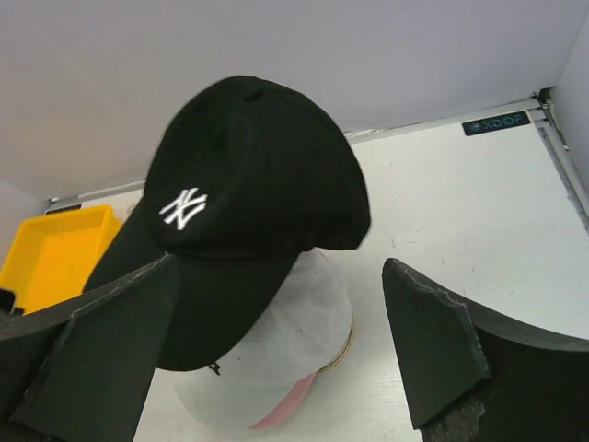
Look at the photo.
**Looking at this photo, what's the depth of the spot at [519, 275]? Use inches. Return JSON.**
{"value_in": 20.6}

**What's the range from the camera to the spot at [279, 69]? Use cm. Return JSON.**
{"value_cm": 63.5}

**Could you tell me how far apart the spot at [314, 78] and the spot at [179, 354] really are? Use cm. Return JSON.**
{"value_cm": 55.1}

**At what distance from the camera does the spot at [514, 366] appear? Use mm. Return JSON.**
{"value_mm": 61}

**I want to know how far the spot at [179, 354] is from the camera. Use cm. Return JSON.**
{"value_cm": 24.7}

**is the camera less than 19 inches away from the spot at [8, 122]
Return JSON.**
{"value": false}

